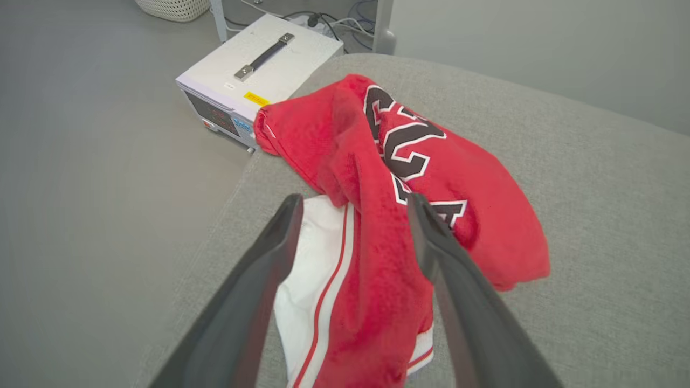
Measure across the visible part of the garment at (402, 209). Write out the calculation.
Actual span ≈ 20.5 cm
Edges: (390, 96), (420, 366)
Apparent span = √((420 − 390)² + (366 − 96)²) = 272 px
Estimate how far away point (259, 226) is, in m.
0.242
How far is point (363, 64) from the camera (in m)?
0.363
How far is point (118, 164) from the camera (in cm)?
71.4
